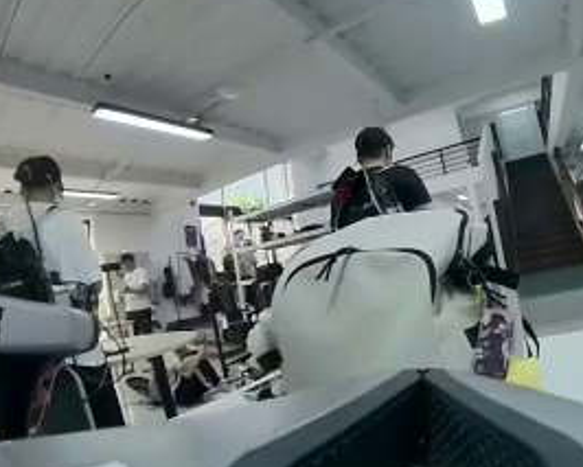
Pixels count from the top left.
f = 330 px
| range to the point at (229, 27) (m) | 2.41 |
| range to the point at (360, 262) (m) | 0.45 |
| range to the point at (165, 108) (m) | 3.56 |
